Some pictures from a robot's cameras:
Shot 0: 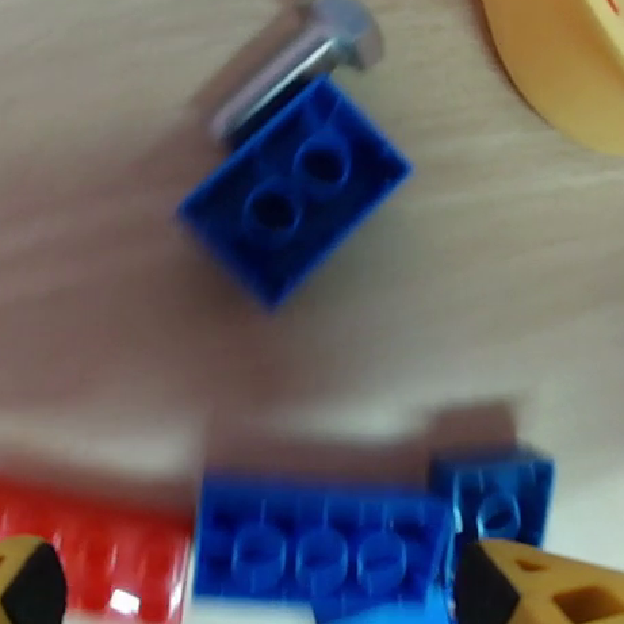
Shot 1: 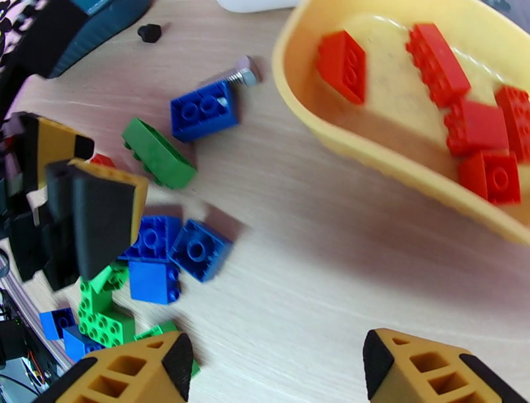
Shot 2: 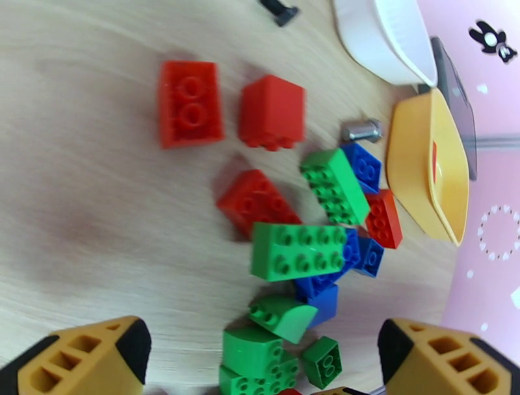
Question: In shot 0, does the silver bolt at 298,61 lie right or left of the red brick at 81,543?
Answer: right

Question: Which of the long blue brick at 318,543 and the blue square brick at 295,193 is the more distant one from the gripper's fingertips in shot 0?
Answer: the blue square brick

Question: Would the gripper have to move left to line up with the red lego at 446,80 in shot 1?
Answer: no

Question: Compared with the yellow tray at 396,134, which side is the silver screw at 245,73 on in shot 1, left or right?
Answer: left

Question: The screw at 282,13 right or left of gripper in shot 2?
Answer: right

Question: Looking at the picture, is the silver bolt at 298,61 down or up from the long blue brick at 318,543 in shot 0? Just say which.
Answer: up

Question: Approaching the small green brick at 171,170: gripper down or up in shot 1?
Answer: up

